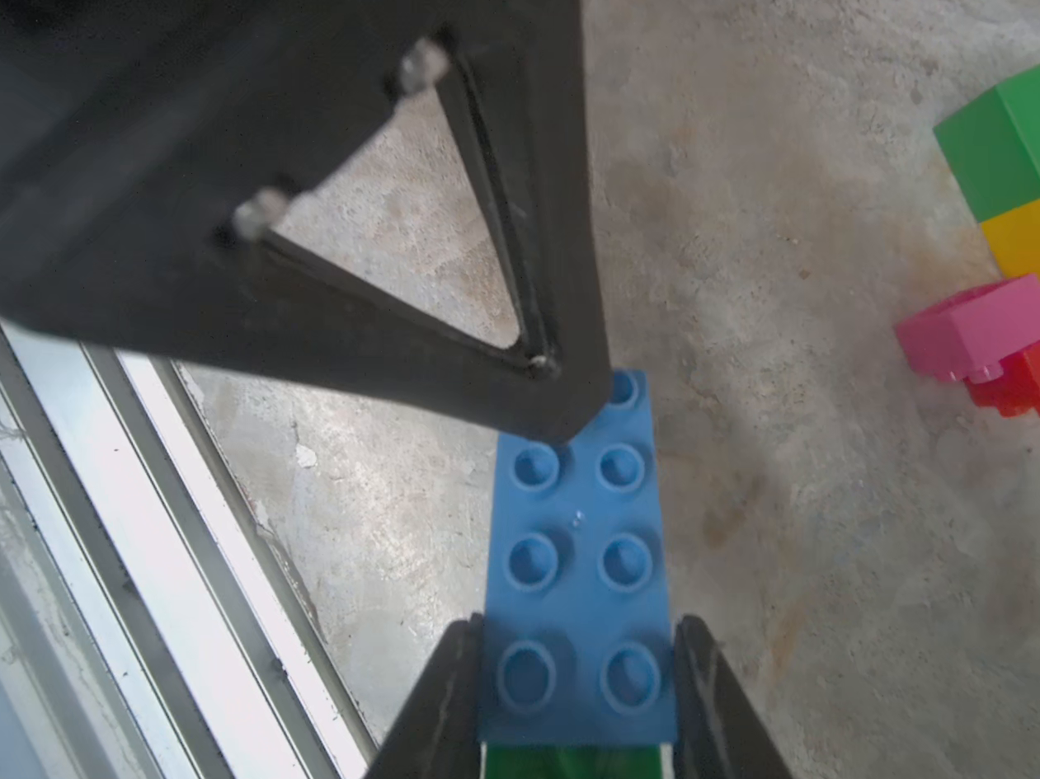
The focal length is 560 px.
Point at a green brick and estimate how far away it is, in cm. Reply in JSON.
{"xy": [1032, 137], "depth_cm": 18.6}
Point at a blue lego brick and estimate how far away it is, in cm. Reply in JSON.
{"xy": [575, 686], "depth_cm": 8.7}
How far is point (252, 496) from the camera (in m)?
0.199
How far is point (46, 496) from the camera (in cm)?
19.5
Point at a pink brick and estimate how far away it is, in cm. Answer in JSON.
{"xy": [987, 322], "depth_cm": 18.0}
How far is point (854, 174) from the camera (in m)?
0.216
